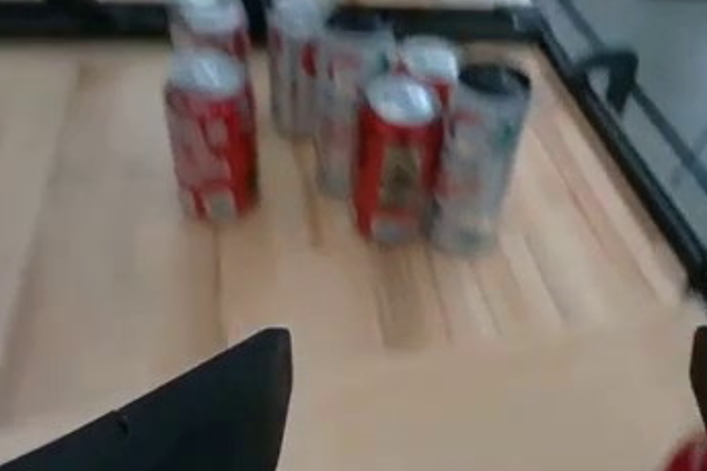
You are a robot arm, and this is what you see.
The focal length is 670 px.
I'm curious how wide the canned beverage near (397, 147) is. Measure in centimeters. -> 6.0 centimeters
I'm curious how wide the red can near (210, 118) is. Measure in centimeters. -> 6.1 centimeters
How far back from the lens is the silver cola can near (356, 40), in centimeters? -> 48.6 centimeters
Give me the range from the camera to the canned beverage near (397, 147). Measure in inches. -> 19.0 inches
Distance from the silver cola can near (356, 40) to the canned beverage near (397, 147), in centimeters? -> 8.4 centimeters
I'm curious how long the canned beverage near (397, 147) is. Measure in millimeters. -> 132 millimeters
